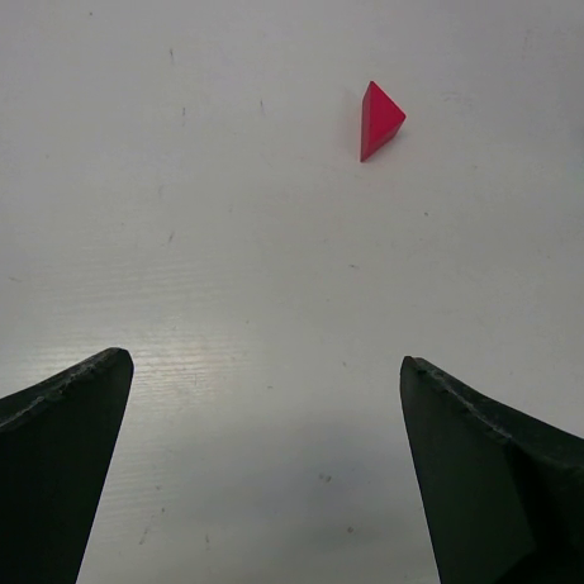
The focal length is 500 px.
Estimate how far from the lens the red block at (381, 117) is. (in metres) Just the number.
0.387
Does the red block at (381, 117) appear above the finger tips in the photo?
yes
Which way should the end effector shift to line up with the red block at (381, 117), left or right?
right
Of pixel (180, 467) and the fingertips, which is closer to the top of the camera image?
the fingertips
